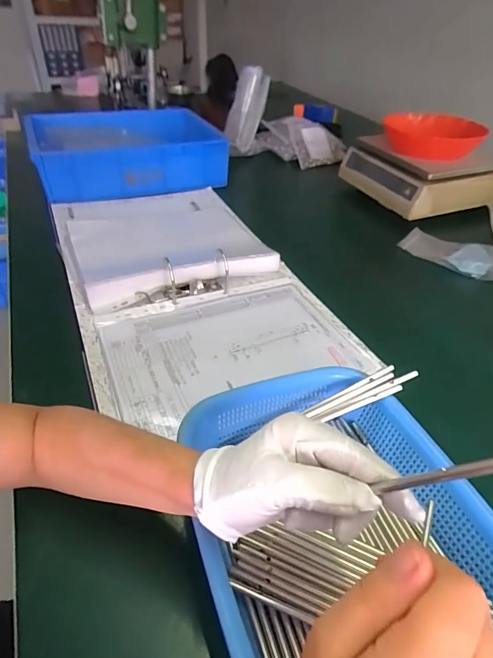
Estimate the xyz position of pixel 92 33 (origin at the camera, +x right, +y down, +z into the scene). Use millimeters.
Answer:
(-851, -1629, 2184)

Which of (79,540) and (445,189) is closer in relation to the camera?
(79,540)

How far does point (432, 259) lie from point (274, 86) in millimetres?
1238

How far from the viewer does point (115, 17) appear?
926 mm

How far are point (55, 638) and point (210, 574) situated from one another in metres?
0.154

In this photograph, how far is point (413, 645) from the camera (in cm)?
13.5

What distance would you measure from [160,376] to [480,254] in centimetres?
60.0

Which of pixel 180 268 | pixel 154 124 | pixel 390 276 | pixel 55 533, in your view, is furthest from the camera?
pixel 154 124

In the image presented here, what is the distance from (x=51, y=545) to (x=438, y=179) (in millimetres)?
830

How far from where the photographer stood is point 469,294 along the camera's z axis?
2.272 ft

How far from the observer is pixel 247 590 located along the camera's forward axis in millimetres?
284

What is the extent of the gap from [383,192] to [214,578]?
0.796m

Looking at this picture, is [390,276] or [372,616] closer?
[372,616]

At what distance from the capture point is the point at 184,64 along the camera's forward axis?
4.257 feet

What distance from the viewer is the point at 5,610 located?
0.456 metres

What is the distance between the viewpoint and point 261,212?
1147 millimetres

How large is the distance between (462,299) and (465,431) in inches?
8.98

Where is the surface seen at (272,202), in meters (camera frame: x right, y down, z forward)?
(0.074, -0.361, 1.131)

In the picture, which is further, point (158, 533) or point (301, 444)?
point (158, 533)

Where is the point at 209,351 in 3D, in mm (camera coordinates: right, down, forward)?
(-46, 29, 503)

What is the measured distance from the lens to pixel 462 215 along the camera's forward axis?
85.4 cm

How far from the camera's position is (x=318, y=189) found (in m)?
1.077

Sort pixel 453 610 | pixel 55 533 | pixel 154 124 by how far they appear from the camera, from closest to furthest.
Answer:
pixel 453 610
pixel 55 533
pixel 154 124
